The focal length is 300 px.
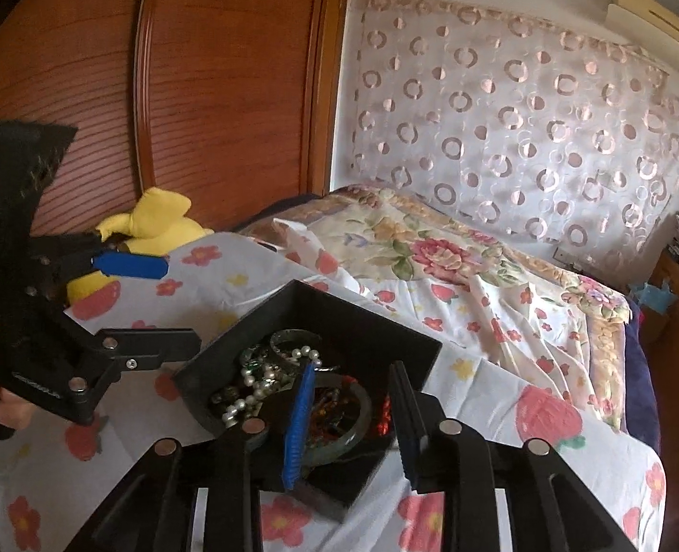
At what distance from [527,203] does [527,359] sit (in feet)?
4.579

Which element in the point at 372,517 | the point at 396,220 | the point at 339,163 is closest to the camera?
the point at 372,517

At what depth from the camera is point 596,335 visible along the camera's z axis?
2.115 ft

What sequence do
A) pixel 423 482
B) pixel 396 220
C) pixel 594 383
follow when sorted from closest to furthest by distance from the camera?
1. pixel 423 482
2. pixel 594 383
3. pixel 396 220

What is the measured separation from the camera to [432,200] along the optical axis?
6.253 feet

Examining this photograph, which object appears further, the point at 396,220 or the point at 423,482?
the point at 396,220

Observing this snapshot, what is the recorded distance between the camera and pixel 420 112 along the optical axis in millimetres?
1667

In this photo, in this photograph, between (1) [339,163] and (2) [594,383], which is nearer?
(2) [594,383]

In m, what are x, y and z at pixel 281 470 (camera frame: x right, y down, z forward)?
(-0.016, 0.050, 0.063)

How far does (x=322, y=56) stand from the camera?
3.245 feet

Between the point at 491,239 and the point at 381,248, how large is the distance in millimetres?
536

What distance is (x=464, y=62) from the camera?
134.2cm

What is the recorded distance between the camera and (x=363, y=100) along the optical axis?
1.837m

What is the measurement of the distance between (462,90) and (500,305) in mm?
1454

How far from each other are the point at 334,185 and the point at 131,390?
2257 millimetres

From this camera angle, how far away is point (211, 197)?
0.903 metres

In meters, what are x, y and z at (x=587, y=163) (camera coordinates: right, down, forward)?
(1.421, -0.695, 1.177)

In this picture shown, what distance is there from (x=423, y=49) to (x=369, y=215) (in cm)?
134.4

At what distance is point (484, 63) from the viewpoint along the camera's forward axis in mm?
1276

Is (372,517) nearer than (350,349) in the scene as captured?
Yes

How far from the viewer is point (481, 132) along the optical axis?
4.957 ft

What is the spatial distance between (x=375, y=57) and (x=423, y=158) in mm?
818

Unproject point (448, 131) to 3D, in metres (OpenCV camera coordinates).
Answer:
(0.677, -0.929, 1.629)
